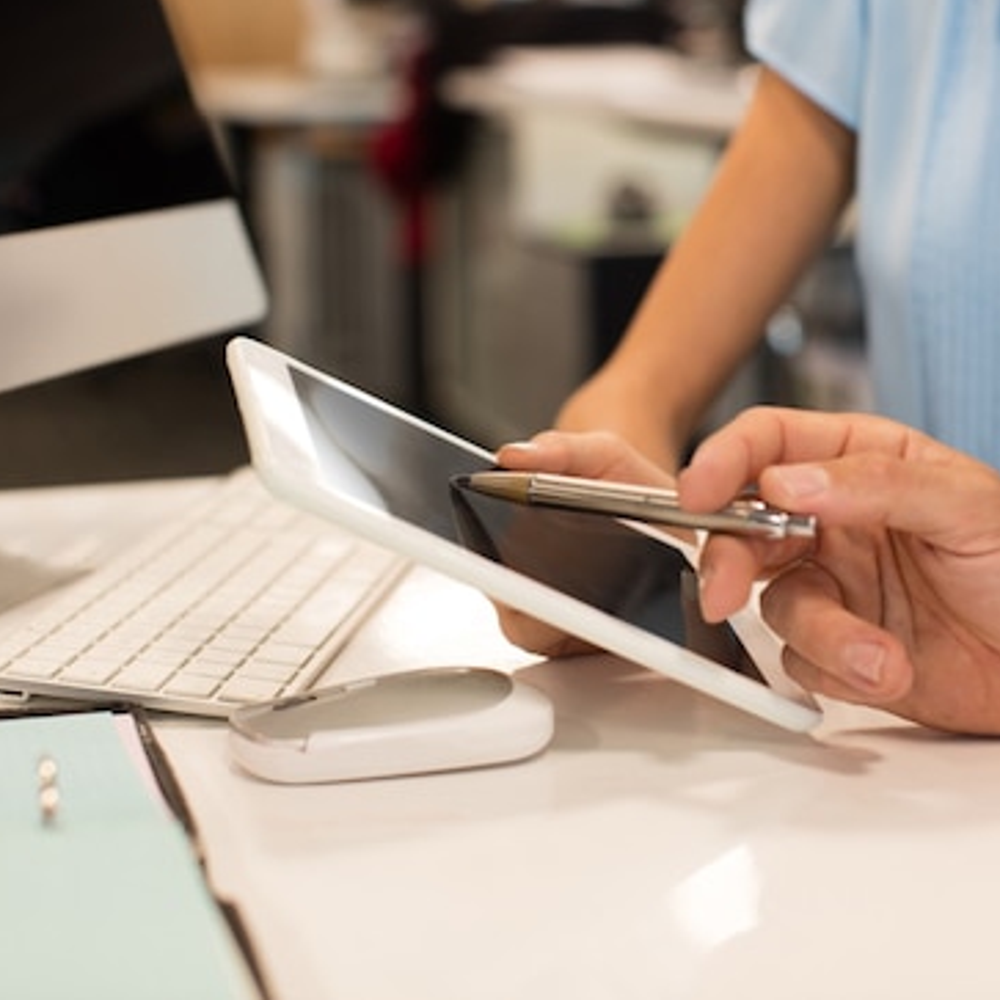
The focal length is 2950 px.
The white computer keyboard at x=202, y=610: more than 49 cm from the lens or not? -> yes
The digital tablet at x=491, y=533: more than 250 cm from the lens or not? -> no
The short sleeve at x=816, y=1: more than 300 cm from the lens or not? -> no
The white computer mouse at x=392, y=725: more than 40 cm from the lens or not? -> yes
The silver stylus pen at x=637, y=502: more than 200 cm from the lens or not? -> no
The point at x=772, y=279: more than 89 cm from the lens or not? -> yes
